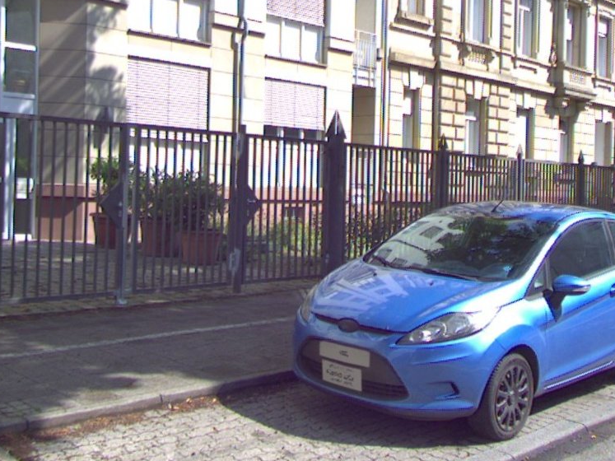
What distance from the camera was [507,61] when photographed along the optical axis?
84.7ft

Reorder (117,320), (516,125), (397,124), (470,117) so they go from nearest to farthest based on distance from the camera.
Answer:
(117,320) → (397,124) → (470,117) → (516,125)

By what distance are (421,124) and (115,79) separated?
33.4ft

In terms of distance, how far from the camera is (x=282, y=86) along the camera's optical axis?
19.0 m

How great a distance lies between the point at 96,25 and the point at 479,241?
33.1 feet

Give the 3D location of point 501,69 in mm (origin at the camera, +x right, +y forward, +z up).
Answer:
(6023, 25700, 4832)

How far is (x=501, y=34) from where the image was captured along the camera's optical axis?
2567cm

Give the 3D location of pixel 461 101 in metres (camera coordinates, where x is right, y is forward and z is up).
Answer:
(4.45, 24.01, 3.64)

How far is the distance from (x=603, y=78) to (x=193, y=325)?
2699cm

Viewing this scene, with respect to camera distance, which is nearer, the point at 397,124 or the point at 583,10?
the point at 397,124

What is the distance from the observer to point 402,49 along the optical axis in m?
22.1

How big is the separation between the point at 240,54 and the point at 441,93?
764 cm

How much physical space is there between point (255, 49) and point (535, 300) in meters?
13.5

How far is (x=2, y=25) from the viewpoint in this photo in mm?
14392

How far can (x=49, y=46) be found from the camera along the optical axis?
14.9 meters

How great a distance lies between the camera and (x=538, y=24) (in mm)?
27581

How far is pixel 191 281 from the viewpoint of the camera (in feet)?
34.4

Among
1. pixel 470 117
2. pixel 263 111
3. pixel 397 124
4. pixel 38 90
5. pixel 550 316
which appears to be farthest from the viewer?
pixel 470 117

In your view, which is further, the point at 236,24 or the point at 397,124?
the point at 397,124

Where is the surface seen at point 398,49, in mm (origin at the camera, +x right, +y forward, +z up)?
(2402, 21971, 4678)

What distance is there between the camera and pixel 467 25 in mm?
24084

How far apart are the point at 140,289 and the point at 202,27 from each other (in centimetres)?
943

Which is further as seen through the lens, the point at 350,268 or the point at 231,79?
the point at 231,79
